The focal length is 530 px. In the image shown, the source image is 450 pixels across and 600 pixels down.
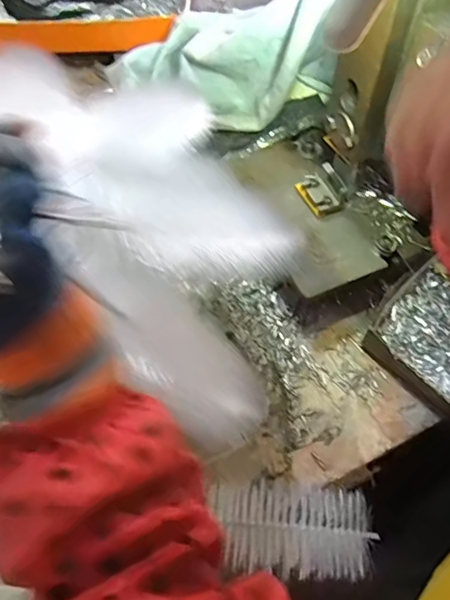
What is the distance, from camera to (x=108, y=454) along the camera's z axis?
0.729 ft

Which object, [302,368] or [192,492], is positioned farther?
[302,368]

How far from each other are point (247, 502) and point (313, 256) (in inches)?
8.96

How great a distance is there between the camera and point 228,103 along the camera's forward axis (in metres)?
0.626

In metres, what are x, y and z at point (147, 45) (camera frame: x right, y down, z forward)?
(-0.100, -0.331, 0.672)

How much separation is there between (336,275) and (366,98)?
16.3cm

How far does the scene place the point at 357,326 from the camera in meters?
0.543

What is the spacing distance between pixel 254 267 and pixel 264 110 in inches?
12.45

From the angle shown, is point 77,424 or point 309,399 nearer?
point 77,424

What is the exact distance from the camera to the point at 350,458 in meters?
0.470

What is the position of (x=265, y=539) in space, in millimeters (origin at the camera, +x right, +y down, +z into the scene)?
(31, 175, 399)

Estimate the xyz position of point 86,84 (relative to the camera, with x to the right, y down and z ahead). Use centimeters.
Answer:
(-18.1, -28.4, 68.5)

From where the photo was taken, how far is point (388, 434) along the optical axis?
0.481 m

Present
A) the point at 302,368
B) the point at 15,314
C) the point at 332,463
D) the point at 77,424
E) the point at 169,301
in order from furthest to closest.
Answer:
the point at 302,368
the point at 332,463
the point at 169,301
the point at 77,424
the point at 15,314

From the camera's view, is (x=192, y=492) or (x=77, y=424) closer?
(x=77, y=424)

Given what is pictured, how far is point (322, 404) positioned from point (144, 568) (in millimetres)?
296

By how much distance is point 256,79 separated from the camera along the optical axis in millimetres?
598

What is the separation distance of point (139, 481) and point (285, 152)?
1.440ft

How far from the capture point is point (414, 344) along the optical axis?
20.52 inches

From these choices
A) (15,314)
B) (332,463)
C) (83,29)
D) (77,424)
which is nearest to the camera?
(15,314)

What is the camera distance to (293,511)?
16.35 inches

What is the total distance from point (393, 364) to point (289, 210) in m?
0.183

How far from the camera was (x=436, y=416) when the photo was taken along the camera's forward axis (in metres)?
0.490
